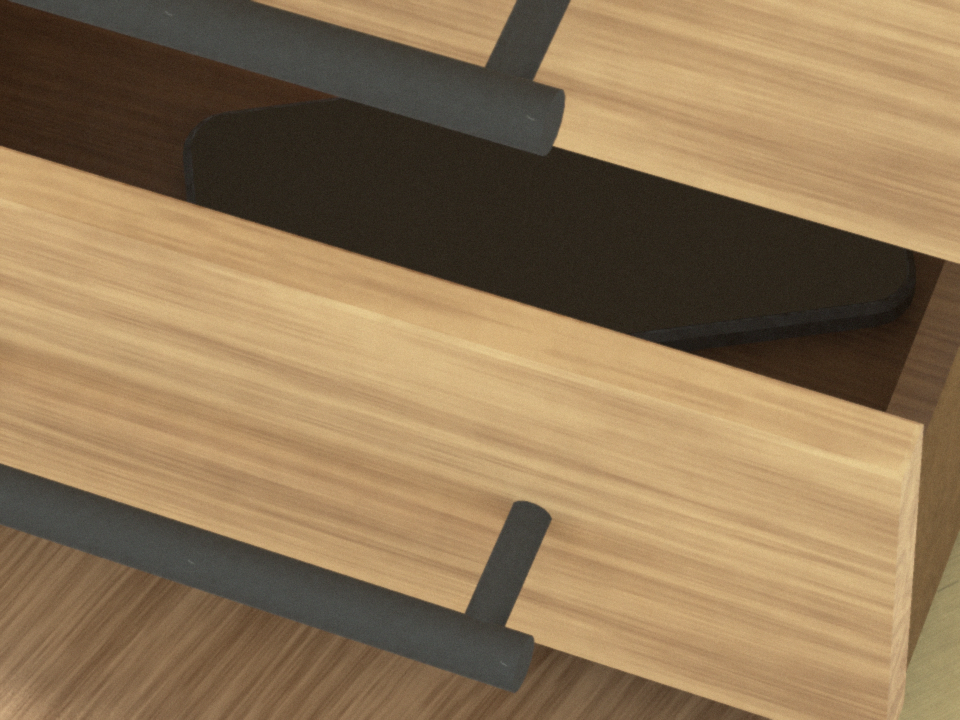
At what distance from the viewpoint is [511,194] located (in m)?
0.807

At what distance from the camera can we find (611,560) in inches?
28.31

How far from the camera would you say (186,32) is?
2.015 feet

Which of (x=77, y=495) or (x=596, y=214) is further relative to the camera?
(x=596, y=214)

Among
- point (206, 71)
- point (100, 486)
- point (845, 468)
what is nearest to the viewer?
point (845, 468)

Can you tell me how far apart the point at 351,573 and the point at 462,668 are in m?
0.075

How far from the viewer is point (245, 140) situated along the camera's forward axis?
0.818 m

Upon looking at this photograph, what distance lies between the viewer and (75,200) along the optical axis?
2.274ft

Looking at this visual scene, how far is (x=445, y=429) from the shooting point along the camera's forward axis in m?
0.701

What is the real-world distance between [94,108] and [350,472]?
0.143 m

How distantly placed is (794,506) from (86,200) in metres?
0.139

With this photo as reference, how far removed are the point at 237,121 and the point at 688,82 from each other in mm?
205

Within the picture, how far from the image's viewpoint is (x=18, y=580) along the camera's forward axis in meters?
0.798

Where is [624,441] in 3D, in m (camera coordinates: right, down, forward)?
(0.026, 0.014, 0.679)

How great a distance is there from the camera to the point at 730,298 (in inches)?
31.10

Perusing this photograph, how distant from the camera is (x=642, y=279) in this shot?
794 millimetres

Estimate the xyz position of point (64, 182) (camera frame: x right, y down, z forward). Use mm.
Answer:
(-75, -32, 695)

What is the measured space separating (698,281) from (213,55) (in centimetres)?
20.0

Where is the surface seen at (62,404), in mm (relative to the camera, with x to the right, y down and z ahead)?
(-82, 9, 753)

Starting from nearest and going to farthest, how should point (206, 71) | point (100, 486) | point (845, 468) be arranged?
point (845, 468) → point (100, 486) → point (206, 71)

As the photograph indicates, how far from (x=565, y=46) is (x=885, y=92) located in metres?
0.057

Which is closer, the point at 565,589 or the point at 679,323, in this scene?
the point at 565,589

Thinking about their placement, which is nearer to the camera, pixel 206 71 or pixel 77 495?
pixel 77 495
